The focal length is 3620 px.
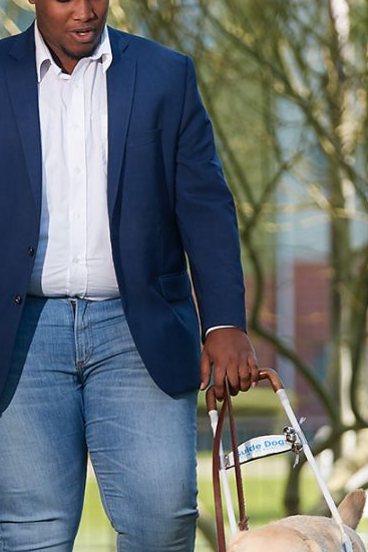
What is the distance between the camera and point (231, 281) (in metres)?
9.43

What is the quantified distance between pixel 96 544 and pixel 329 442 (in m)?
14.5

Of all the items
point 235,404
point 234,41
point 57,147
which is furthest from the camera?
point 235,404

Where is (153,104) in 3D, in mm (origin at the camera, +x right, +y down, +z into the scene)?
(-78, -445, 9404)

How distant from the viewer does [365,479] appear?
88.1 ft

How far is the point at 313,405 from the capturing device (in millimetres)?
71283

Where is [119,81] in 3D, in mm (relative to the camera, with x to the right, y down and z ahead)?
(-166, -503, 9366)

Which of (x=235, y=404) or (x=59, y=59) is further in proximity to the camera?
(x=235, y=404)

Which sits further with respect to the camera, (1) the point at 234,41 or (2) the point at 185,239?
(1) the point at 234,41

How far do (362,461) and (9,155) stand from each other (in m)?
11.4

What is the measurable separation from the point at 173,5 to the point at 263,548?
10349 millimetres

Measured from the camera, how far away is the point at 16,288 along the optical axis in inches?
360

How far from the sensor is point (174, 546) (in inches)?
374

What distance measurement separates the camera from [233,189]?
20.0m

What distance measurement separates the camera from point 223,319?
9.37m

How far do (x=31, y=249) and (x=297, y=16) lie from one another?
934 centimetres

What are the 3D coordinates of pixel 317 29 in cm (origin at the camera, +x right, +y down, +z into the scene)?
(71, -131, 1931)

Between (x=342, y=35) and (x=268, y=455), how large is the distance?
10.3 metres

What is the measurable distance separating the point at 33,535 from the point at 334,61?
9.59 metres

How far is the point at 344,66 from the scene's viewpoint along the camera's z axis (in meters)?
19.1

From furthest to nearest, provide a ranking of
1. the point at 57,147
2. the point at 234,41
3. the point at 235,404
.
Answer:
the point at 235,404, the point at 234,41, the point at 57,147

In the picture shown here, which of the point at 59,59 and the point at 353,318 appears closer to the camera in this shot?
the point at 59,59

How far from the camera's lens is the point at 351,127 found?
67.7 ft
